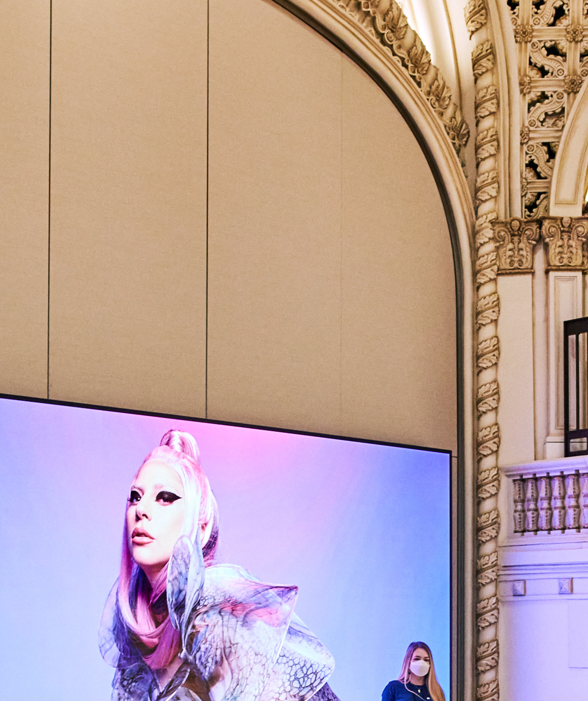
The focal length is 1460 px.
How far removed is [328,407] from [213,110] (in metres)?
2.06

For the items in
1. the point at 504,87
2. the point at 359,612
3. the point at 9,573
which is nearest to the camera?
the point at 9,573

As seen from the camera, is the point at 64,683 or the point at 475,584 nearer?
the point at 64,683

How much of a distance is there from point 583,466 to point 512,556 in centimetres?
88

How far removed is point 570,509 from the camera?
10.1m

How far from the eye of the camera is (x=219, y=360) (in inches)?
360

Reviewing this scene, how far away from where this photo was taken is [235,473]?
8.75 m

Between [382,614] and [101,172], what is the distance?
331cm

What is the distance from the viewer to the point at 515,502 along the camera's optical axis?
10526mm

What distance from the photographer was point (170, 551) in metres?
8.30

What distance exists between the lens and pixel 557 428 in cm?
1061

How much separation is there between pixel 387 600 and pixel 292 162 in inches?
116

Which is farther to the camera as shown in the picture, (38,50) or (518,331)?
(518,331)

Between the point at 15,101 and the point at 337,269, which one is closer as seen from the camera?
the point at 15,101

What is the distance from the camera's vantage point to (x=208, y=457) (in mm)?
8629

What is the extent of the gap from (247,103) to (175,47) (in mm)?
629

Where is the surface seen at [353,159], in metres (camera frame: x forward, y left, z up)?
(10.24, -0.41, 1.31)

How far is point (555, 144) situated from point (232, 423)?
3.74m

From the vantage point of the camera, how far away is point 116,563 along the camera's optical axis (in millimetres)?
8073

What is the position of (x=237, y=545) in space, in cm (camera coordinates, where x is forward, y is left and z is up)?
(865, 33, -116)

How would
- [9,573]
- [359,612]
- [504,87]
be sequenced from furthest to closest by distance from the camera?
1. [504,87]
2. [359,612]
3. [9,573]

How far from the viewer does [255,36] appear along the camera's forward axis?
31.9ft

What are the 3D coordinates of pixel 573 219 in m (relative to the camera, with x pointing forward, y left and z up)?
(10.85, -2.06, 0.96)
